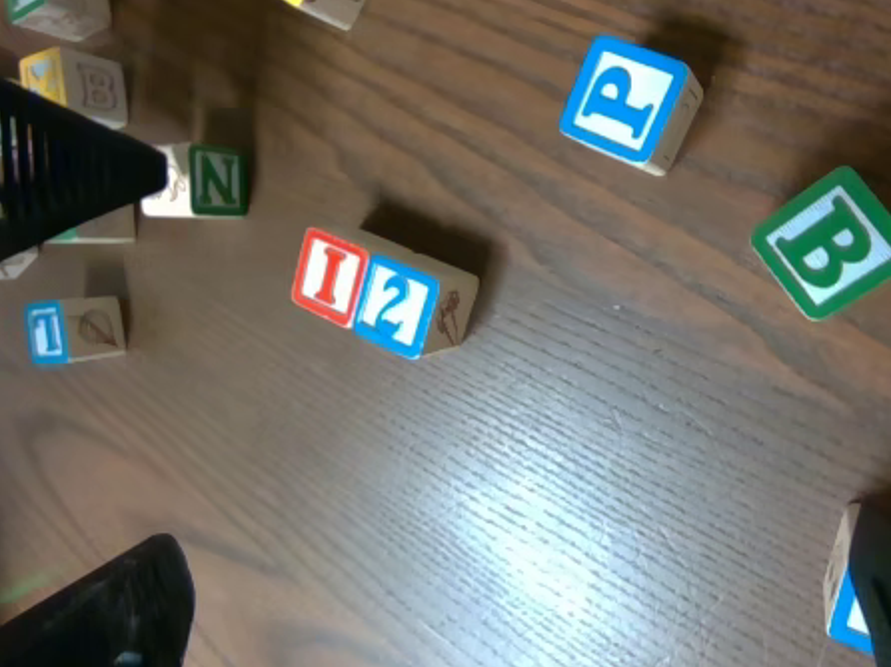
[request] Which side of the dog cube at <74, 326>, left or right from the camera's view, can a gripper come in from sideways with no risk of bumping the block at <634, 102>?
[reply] left
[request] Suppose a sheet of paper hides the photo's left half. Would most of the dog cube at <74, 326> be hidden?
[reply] yes
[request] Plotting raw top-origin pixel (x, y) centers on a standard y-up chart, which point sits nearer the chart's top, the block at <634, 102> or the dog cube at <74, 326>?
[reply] the dog cube
